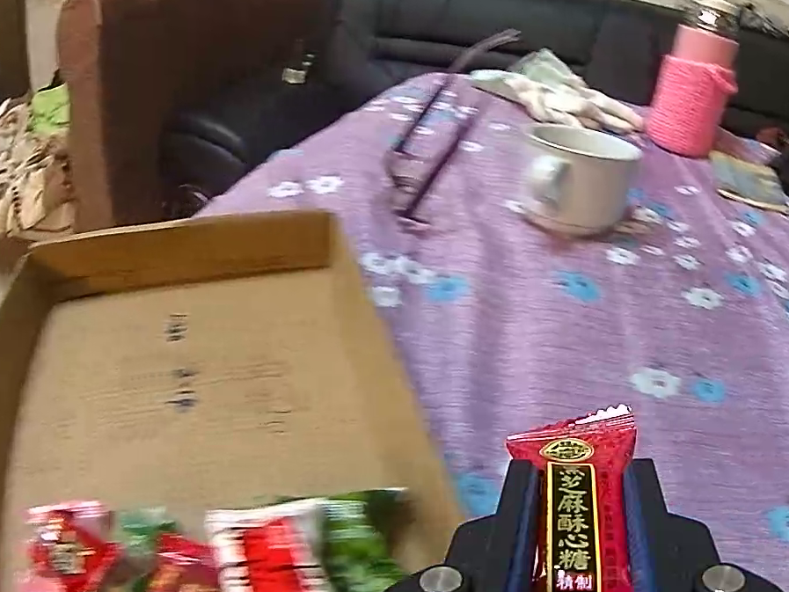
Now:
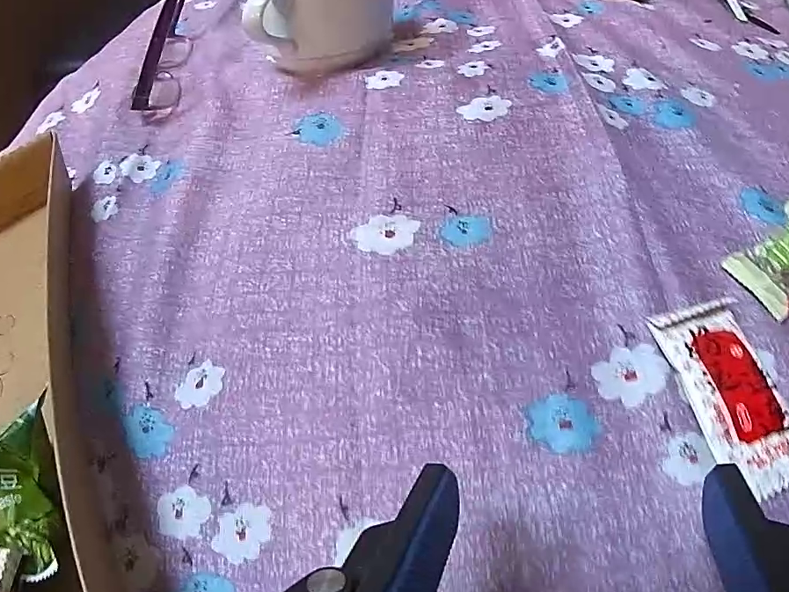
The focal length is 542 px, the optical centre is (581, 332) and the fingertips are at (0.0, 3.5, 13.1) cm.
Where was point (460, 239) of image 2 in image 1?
[707, 396]
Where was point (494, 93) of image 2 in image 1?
[707, 286]
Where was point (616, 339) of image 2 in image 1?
out of view
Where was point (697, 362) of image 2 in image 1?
out of view
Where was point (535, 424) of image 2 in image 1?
[772, 523]
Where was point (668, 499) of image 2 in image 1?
out of view
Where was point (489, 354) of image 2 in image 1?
[739, 476]
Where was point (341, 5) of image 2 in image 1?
[606, 189]
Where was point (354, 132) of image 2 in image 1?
[608, 296]
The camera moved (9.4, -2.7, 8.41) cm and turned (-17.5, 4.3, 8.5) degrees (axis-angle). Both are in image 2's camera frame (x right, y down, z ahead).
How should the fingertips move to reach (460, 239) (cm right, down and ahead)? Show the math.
In image 1: (707, 396)
Lens distortion: small
With the camera's turn undone = (707, 396) rotated by (17.5, -4.3, -8.5) degrees = (662, 213)
Parallax in x = 662 − 460 = 202 px
Pixels from centre = 662 − 581 = 81 px
Depth = (focal length × move right − pixels from centre × move ahead) ÷ parallax = (542 × 9.4 − 81 × 8.41) ÷ 202 = (5094.8 − 681.21) ÷ 202 = 4413.59 ÷ 202 = 21.8 cm
Right of the camera = (x − centre x) × depth ÷ focal length = (460 − 581) × 21.8 ÷ 542 = -4.9 cm
Down from the camera = (y − centre y) × depth ÷ focal length = (239 − 332) × 21.8 ÷ 542 = -3.7 cm
From the fingertips = (right, down, depth) − fingertips = (-4.9, -3.7, 21.8) − (0.0, 3.5, 13.1) = (-4.9, -7.2, 8.7) cm
Between the fingers? no
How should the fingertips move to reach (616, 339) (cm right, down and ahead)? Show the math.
In image 1: out of view, so can't triangulate
Depth by eye ≈ 19.2 cm
Right of the camera = (x − centre x) × depth ÷ focal length = (616 − 581) × 19.2 ÷ 542 = 1.2 cm
Down from the camera = (y − centre y) × depth ÷ focal length = (339 − 332) × 19.2 ÷ 542 = 0.2 cm
From the fingertips = (right, down, depth) − fingertips = (1.2, 0.2, 19.2) − (0.0, 3.5, 13.1) = (1.2, -3.3, 6.1) cm
Between the fingers? no
